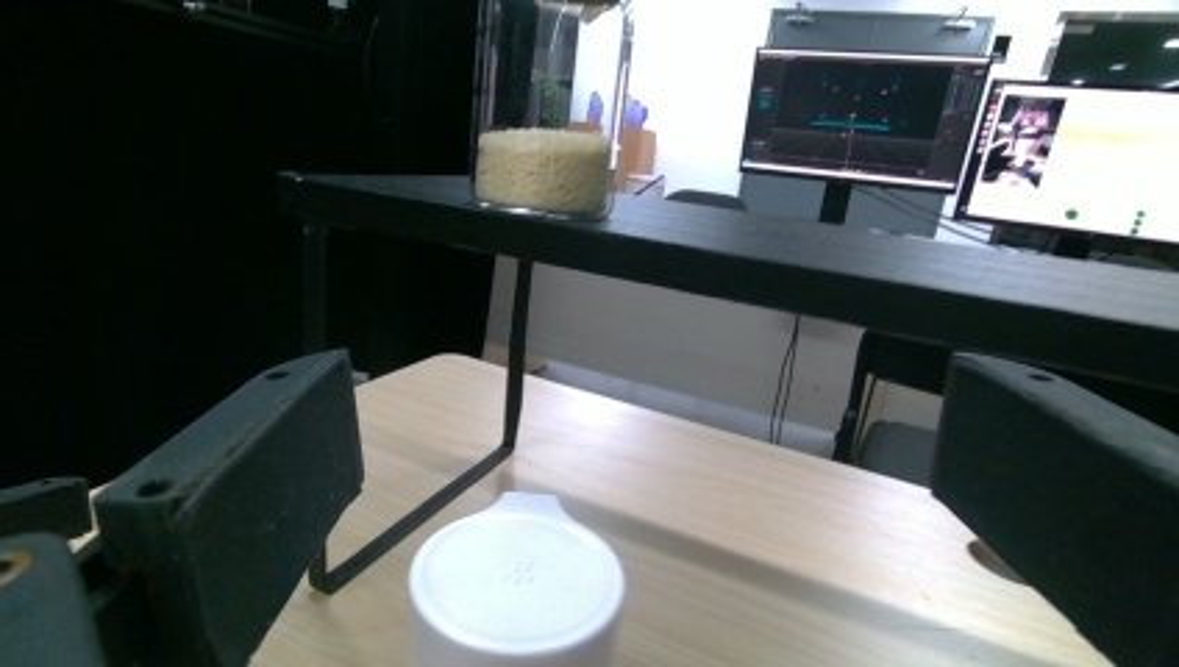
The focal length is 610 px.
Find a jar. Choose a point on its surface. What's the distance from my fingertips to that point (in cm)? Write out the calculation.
Where the fingertips would meet: pixel (635, 366), depth ≈ 11.2 cm
Jar: pixel (554, 45), depth ≈ 20.9 cm
Forward = object depth - fingertip depth = 20.9 - 11.2 = 9.7 cm
Right of the fingertips ≈ -2.0 cm
Down from the fingertips ≈ -10.6 cm
Straight-line distance = sqrt(forward^2 + right^2 + down^2) = sqrt(9.7^2 + (-2.0)^2 + (-10.6)^2) = 14.5 cm
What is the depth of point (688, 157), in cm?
459.5
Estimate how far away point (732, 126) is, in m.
4.411
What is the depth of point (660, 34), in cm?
450.0
